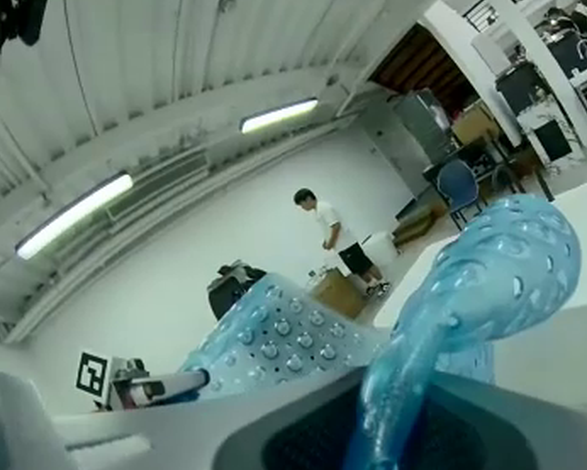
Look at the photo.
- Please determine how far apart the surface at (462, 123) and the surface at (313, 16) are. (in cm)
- 237.7 centimeters
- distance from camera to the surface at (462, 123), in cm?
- 287.6 centimeters
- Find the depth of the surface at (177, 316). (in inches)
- 133.0 inches
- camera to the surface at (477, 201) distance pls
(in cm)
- 218.8 centimeters
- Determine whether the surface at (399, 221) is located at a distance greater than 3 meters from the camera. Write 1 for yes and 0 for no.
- 1
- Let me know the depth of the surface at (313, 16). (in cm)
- 222.9 centimeters
